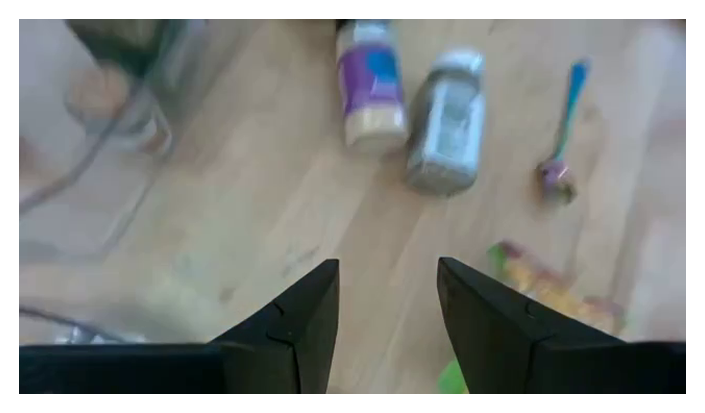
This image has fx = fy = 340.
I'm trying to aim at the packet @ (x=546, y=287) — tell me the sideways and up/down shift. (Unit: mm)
right by 118, then down by 71
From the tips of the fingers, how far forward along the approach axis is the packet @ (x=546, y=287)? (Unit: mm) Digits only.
99
